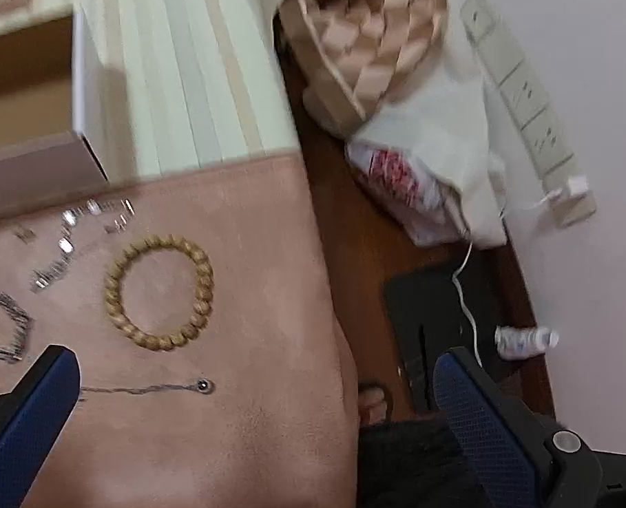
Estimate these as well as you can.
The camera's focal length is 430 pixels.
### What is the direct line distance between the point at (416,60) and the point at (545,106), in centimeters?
Close to 23.2 centimeters.

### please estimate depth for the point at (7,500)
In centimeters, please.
The depth is 5.8 centimeters.

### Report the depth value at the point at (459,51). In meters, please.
0.690 meters or so.

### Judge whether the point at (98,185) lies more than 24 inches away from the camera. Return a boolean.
false

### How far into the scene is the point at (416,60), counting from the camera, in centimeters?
Estimated at 65.0 centimeters.

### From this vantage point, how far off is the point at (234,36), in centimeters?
About 33.6 centimeters from the camera.

